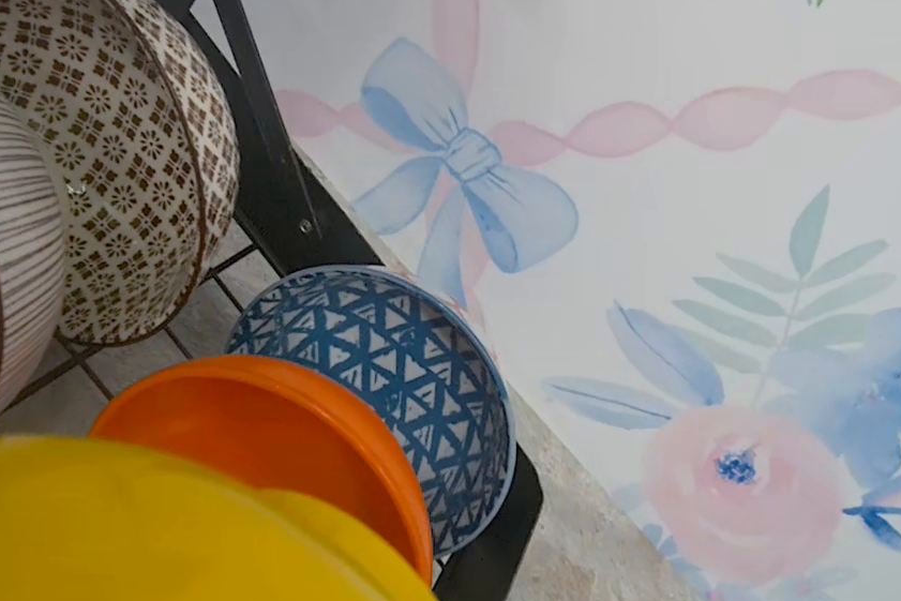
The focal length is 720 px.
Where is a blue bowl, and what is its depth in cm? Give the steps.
Location: (351, 320)
Edges: (286, 276), (505, 494)
Size in the image = sqrt((505 - 286)**2 + (494 - 276)**2) = 309 px
Actual size ~ 10.9 cm
Depth = focal length * actual size / size in the image = 720 * 10.9 / 309 = 25.4 cm
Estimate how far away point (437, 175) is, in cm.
42.1
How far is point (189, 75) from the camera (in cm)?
20.7
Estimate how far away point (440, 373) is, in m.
0.269
